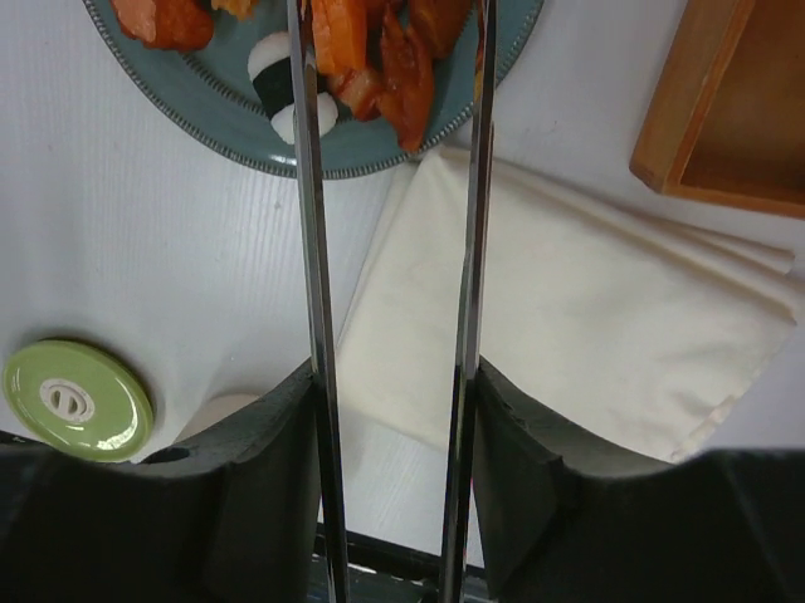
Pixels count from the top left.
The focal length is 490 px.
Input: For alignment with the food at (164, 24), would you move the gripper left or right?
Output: left
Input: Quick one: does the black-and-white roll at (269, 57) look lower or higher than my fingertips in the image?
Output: higher
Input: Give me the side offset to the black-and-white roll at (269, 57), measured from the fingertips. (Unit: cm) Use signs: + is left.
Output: +5.7
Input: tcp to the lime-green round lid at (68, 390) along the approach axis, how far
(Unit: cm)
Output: 10.1
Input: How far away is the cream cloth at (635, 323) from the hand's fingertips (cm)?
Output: 18.6
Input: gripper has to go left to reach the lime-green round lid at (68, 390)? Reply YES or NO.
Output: YES
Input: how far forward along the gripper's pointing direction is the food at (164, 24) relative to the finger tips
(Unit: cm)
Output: 15.3
